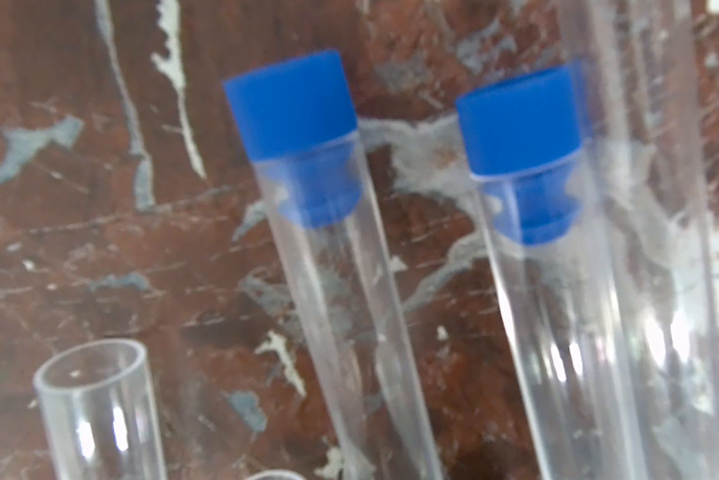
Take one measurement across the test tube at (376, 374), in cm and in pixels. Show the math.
Physical span ≈ 1.6 cm
Edge pixels: (323, 391), (414, 363)
Apparent span = √((414 - 323)² + (391 - 363)²) = 95 px
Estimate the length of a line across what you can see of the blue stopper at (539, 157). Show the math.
Physical span ≈ 1.4 cm
Edge pixels: (474, 174), (580, 148)
Apparent span = √((580 - 474)² + (174 - 148)²) = 109 px
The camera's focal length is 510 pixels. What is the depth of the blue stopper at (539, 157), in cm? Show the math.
Depth = focal length × physical span / apparent span = 510 × 1.4 / 109 = 6.6 cm
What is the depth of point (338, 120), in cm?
7.2
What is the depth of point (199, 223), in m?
0.08
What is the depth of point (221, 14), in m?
0.07
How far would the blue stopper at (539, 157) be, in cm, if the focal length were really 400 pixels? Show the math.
Depth = focal length × physical span / apparent span = 400 × 1.4 / 109 = 5.1 cm
